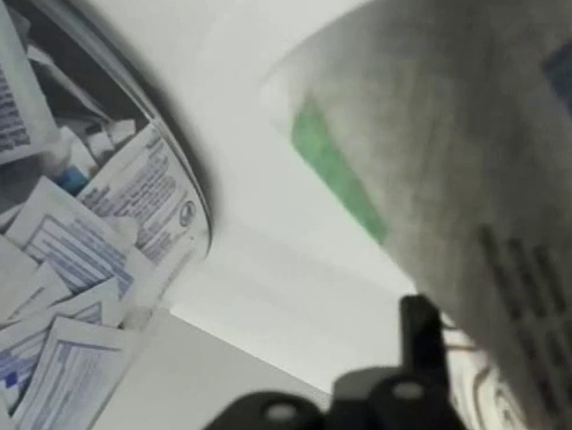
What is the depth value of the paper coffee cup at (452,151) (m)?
0.155 m
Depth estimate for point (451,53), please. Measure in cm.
16.0 cm
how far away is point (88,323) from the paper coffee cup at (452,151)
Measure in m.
0.153 m
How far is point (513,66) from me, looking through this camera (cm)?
15.7 cm
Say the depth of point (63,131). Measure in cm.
25.4 cm
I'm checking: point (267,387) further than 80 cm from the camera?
No
